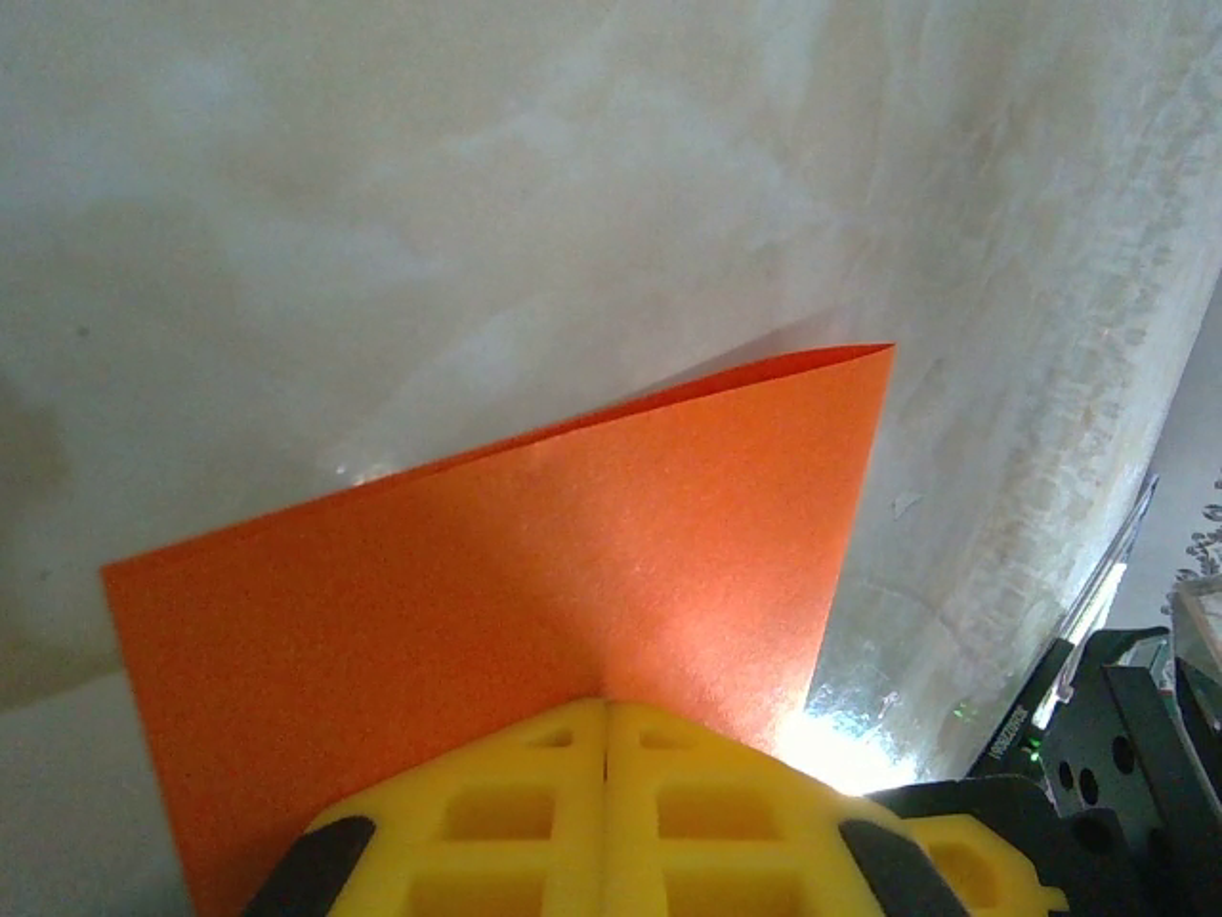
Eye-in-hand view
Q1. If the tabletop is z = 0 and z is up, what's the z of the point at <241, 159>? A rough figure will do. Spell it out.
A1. Zero millimetres

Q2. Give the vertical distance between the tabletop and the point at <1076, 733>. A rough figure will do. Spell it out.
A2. Forty-one millimetres

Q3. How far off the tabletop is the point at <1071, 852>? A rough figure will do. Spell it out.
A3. Forty-nine millimetres

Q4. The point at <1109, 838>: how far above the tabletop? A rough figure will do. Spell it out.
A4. Fifty-three millimetres

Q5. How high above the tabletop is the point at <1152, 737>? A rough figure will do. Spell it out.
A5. Fifty-two millimetres

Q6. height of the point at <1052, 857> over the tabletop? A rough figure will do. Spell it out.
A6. Forty-seven millimetres

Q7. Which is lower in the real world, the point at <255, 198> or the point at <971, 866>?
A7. The point at <255, 198>

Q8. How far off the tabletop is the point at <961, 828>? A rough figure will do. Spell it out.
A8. Thirty-three millimetres

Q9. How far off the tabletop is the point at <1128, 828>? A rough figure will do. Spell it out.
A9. Fifty-four millimetres

